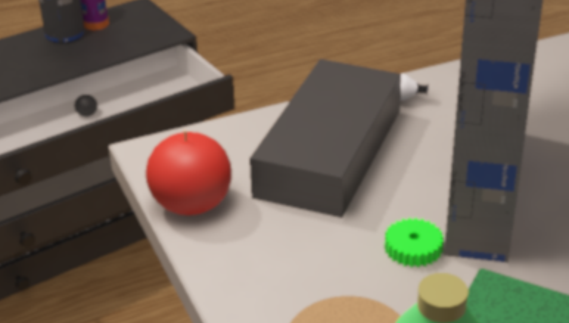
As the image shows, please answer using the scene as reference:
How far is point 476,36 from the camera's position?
717 millimetres

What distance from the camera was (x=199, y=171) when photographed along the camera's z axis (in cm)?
84.9

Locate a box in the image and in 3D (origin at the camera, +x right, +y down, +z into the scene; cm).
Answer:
[326, 137], at (3.6, -2.0, 89.9)

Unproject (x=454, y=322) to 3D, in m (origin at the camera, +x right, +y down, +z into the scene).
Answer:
(0.101, 0.096, 0.625)

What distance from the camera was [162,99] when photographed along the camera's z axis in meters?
1.950

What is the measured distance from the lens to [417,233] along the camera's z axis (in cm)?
84.2

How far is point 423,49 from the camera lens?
9.628 feet

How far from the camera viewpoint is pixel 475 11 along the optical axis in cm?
70.6

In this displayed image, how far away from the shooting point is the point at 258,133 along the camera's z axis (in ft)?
3.226

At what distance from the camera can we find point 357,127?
2.987ft

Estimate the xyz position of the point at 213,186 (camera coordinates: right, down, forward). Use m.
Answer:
(-0.057, 0.020, 0.856)
